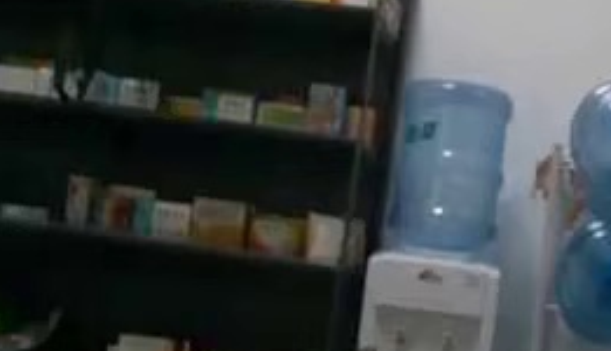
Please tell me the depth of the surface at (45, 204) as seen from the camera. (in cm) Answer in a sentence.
Its depth is about 239 centimeters.
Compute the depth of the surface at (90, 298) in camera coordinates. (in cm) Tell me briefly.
230 centimeters from the camera.
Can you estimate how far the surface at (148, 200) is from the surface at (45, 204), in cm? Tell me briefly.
Looks like 35 centimeters.
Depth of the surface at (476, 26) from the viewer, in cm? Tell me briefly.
Estimated at 208 centimeters.
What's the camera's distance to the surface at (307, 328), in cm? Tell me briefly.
Looks like 213 centimeters.
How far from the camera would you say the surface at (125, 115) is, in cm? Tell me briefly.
210 centimeters or so.
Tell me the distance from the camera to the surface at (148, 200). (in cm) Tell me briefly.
Estimated at 221 centimeters.
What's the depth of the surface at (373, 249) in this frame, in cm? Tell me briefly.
Estimated at 208 centimeters.
